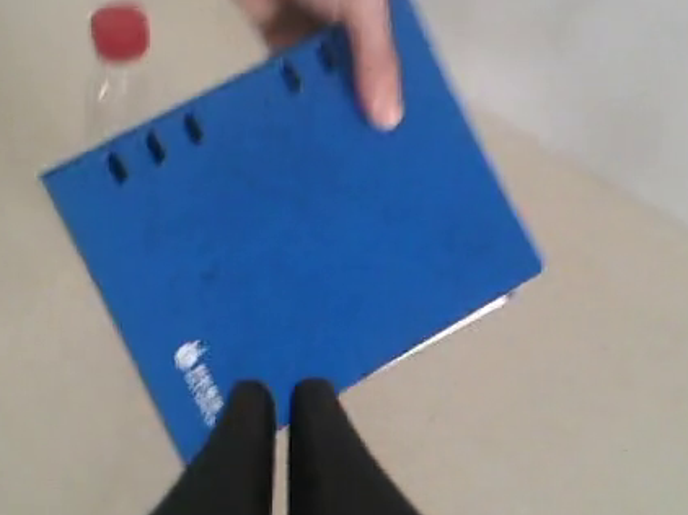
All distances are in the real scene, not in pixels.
The estimated distance from the spot at pixel (633, 178) to the spot at pixel (480, 320) is 0.20 meters.
In camera coordinates, the spot at pixel (480, 320) has a depth of 0.61 meters.
Of the two, the spot at pixel (220, 154) and the spot at pixel (44, 101), the farther is the spot at pixel (44, 101).
In this image, the depth of the spot at pixel (357, 406) is roughly 0.56 meters.
The spot at pixel (220, 154) lies at a distance from the spot at pixel (646, 43) of about 0.41 meters.
From the spot at pixel (44, 101) to the spot at pixel (595, 214) it is 0.51 meters.
The depth of the spot at pixel (595, 214) is 0.69 meters.
